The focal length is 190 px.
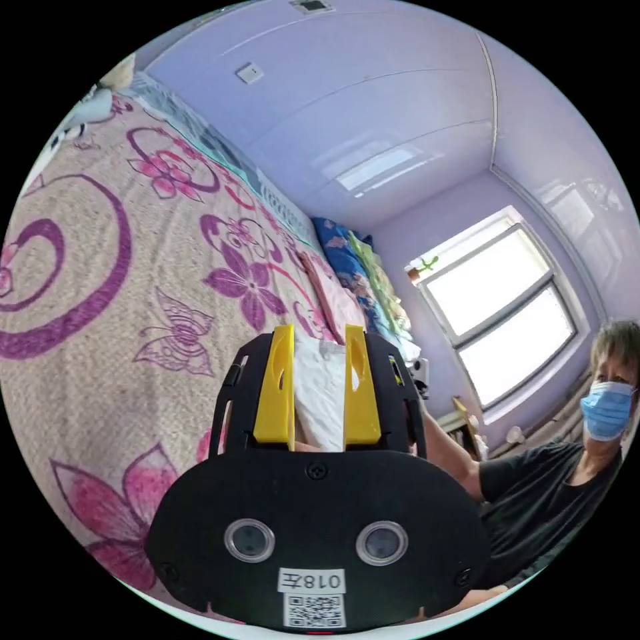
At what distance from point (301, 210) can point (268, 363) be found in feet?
5.525

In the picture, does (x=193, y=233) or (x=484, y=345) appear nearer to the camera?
(x=193, y=233)

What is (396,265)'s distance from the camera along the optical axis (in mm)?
1807

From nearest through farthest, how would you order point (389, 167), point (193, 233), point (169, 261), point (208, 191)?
point (169, 261) → point (193, 233) → point (208, 191) → point (389, 167)

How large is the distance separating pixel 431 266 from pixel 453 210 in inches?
30.25

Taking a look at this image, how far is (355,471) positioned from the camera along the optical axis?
0.045 meters

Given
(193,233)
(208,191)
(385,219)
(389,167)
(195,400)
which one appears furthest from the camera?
(385,219)

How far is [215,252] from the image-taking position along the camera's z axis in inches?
10.00

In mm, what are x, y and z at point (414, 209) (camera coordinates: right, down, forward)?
(1072, -1362, 1781)

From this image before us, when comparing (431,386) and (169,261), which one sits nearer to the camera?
(169,261)

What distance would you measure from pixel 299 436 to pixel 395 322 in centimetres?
108.9

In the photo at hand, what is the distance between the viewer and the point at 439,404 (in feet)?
4.569

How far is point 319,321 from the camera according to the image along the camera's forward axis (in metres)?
0.510

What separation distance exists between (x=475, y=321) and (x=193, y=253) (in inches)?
81.82

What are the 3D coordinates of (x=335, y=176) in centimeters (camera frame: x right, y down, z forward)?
(10.9, -123.2, 124.6)

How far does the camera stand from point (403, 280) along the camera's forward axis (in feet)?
5.732

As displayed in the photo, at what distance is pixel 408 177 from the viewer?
1.398 meters

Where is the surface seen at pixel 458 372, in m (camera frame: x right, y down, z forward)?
(1.203, 0.403, 1.373)

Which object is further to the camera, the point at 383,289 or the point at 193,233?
the point at 383,289

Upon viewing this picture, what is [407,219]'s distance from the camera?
1815mm

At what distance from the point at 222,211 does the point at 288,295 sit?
0.793 feet

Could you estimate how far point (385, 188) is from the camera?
1482 millimetres

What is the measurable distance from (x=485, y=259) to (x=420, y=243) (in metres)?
0.747
